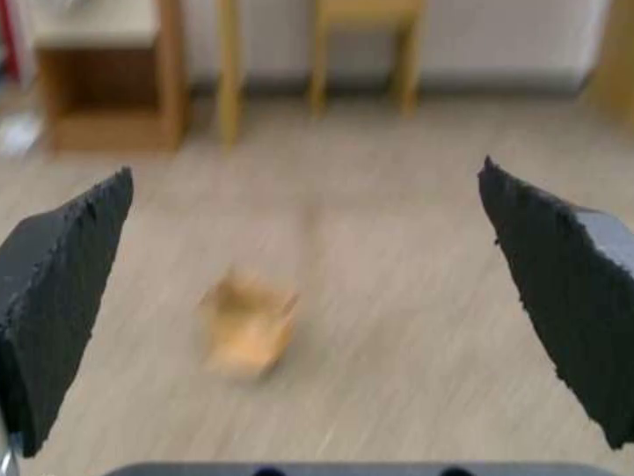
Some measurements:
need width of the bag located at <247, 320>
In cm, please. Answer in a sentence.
The width of the bag located at <247, 320> is 15.4 cm.
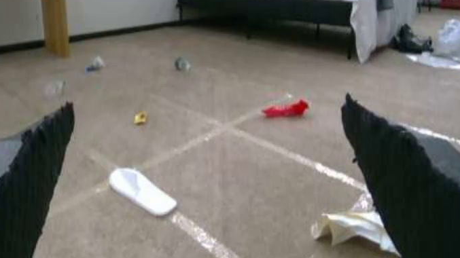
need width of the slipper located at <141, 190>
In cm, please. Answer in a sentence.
The width of the slipper located at <141, 190> is 9.8 cm.
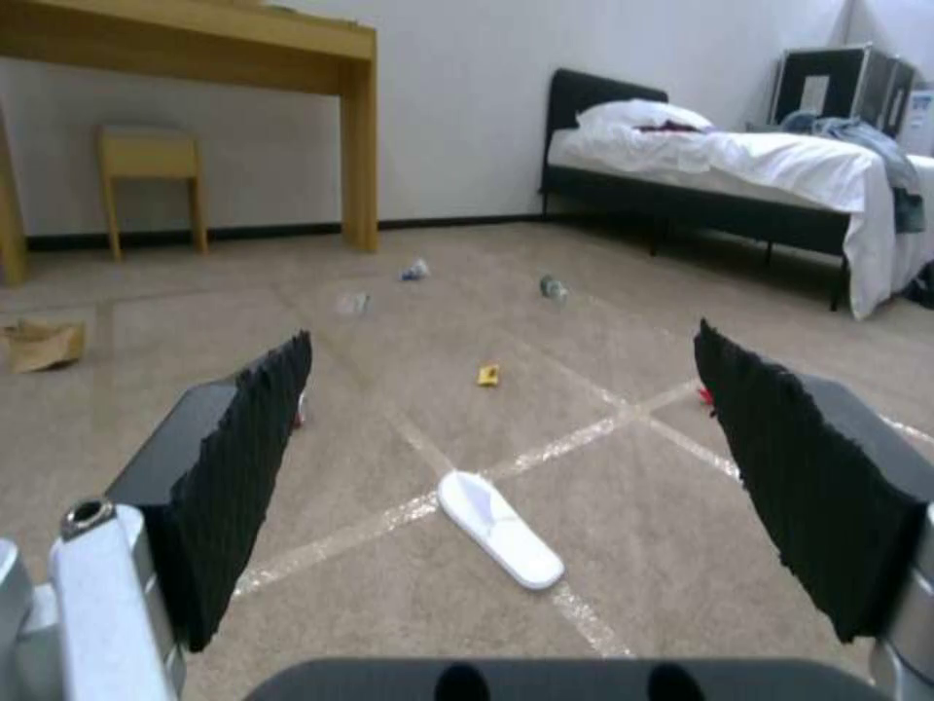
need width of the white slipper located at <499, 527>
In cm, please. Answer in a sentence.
The width of the white slipper located at <499, 527> is 9.0 cm.
